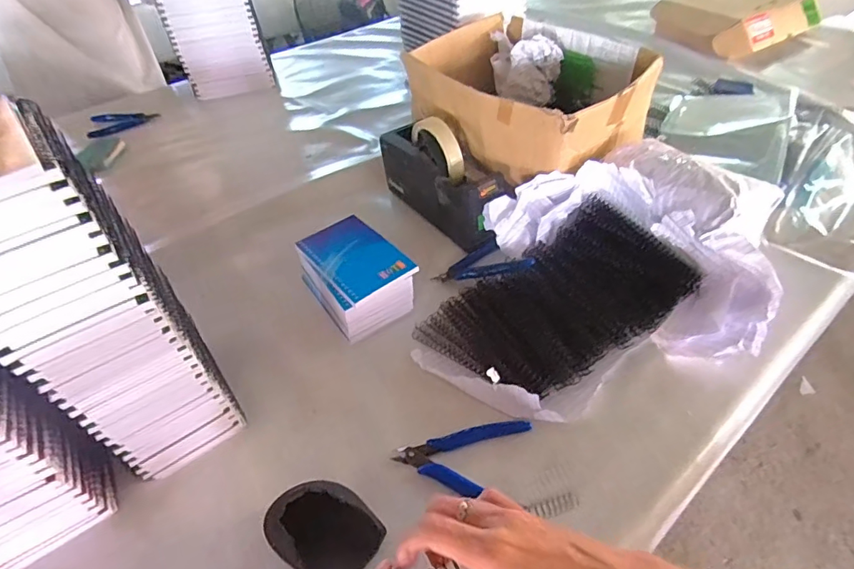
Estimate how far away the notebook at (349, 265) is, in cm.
54.0
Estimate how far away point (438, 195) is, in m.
0.618
